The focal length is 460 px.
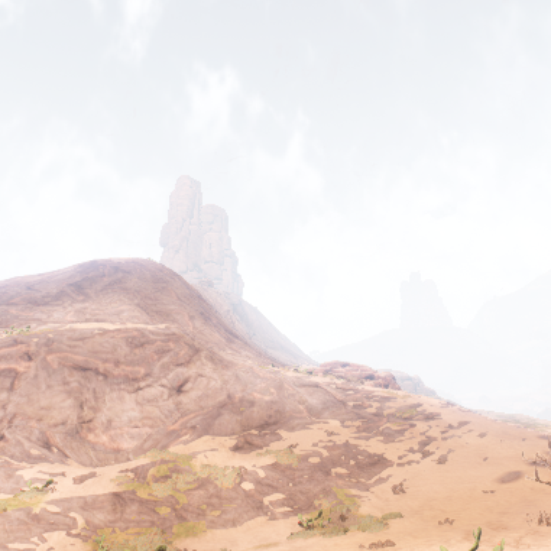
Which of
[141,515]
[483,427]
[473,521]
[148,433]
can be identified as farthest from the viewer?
[148,433]

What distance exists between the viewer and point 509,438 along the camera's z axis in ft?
66.4

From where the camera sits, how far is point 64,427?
2241 cm

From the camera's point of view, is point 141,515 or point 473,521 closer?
point 473,521

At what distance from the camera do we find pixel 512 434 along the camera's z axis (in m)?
20.9

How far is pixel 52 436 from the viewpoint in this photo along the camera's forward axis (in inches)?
851

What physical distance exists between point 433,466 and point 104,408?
51.1 feet

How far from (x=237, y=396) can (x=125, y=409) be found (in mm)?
5544

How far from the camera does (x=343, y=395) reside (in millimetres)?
27413

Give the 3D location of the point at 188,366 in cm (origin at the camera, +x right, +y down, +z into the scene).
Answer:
(-474, 510, 2810)

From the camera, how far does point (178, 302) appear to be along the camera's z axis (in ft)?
145

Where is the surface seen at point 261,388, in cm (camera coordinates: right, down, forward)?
(-59, 615, 2675)

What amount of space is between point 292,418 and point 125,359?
9791 millimetres

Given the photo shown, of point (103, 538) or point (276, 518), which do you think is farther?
point (276, 518)

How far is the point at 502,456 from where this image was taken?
18428mm

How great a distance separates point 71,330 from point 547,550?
2592 cm

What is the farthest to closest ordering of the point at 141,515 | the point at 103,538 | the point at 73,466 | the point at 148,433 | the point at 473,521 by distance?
the point at 148,433, the point at 73,466, the point at 141,515, the point at 103,538, the point at 473,521

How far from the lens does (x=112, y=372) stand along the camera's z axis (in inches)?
1027

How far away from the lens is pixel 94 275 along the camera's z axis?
144 feet

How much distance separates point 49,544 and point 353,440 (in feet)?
40.5

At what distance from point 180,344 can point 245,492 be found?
13012 millimetres

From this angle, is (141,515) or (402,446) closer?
(141,515)

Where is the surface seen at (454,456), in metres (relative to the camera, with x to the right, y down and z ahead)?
(7.55, 7.44, 19.25)
